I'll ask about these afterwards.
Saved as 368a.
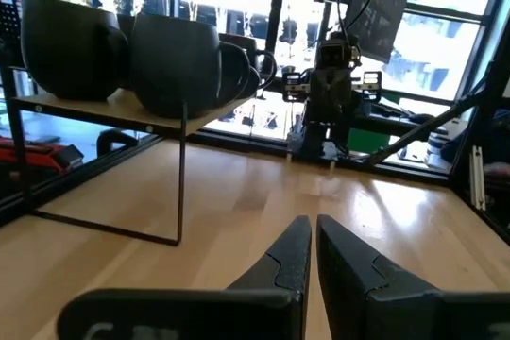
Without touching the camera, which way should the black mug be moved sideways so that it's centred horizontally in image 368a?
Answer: right
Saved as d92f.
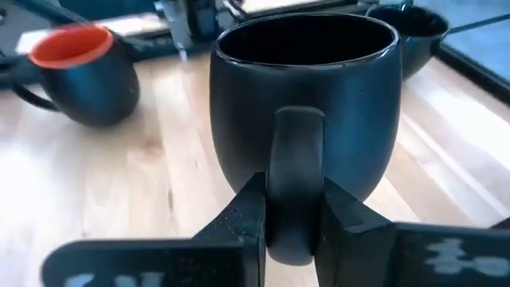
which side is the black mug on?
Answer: left
